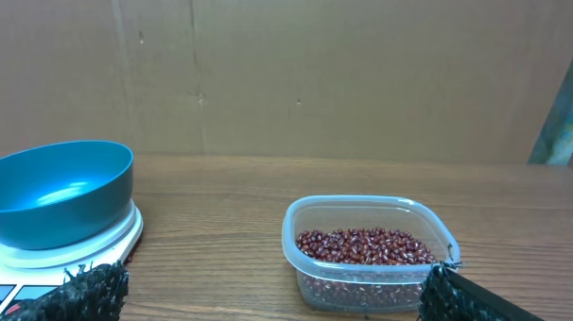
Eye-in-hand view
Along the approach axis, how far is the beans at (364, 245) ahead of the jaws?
18.4 centimetres
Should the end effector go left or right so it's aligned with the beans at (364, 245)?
Right
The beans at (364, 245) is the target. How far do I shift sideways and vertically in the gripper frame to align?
Right: 8.9 centimetres and down: 13.3 centimetres
